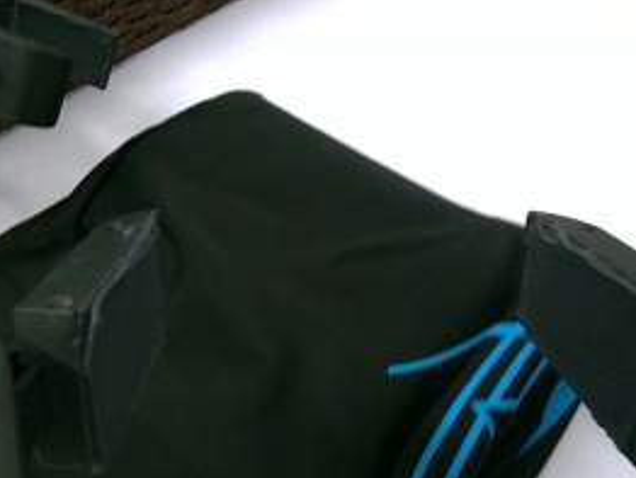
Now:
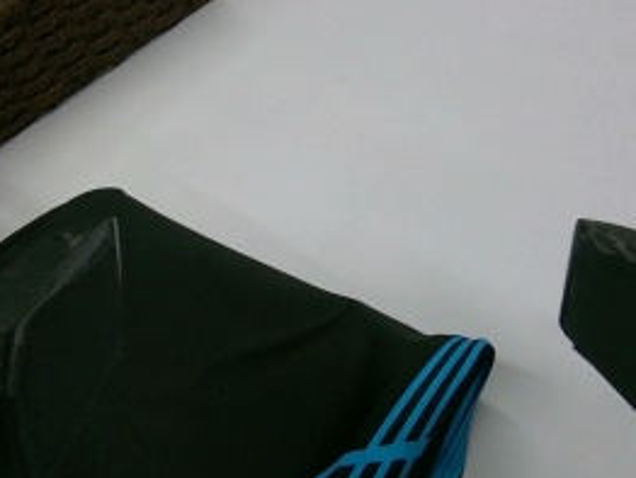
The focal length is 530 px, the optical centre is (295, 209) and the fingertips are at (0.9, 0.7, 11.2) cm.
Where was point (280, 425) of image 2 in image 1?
[411, 307]
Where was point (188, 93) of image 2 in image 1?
[316, 25]
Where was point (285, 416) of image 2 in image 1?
[416, 300]
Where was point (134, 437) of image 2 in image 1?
[272, 301]
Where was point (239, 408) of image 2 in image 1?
[371, 289]
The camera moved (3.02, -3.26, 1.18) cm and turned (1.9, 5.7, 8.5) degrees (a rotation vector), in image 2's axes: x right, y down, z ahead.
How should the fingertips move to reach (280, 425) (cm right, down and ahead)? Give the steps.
Match in image 1: (411, 307)
Lens distortion: small
Corrected for the turn = (411, 307) rotated by (-1.9, -5.7, -8.5) degrees = (372, 309)
Shift in y = 309 - 425 = -116 px
Pixels from centre = 309 - 209 = 100 px
Depth = (focal length * move down - pixels from centre * move ahead) / shift = (530 * (-3.26) - 100 * 1.18) / (-116) = (-1727.8 - 118) / (-116) = -1845.8 / (-116) = 15.9 cm
Right of the camera = (x - centre x) * depth / focal length = (280 - 295) * 15.9 / 530 = -0.5 cm
Down from the camera = (y - centre y) * depth / focal length = (425 - 209) * 15.9 / 530 = 6.5 cm
From the fingertips = (right, down, depth) - fingertips = (-0.5, 6.5, 15.9) - (0.9, 0.7, 11.2) = (-1.4, 5.8, 4.7) cm
Would closing now pinch that exact spot? no
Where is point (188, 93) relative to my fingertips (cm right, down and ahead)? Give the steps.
Match in image 1: (316, 25)
Lens distortion: small
Corrected for the turn = (316, 25) rotated by (-1.9, -5.7, -8.5) degrees = (238, 47)
Shift in x = 238 - 188 = 50 px
Pixels from centre = 238 - 295 = -57 px
Depth = (focal length * move right - pixels from centre * move ahead) / shift = (530 * 3.02 - (-57) * 1.18) / 50 = (1600.6 - (-67.26)) / 50 = 1667.86 / 50 = 33.4 cm
Right of the camera = (x - centre x) * depth / focal length = (188 - 295) * 33.4 / 530 = -6.7 cm
Down from the camera = (y - centre y) * depth / focal length = (93 - 209) * 33.4 / 530 = -7.3 cm
From the fingertips = (right, down, depth) - fingertips = (-6.7, -7.3, 33.4) - (0.9, 0.7, 11.2) = (-7.6, -8.0, 22.2) cm
Would closing now pinch that exact spot? no
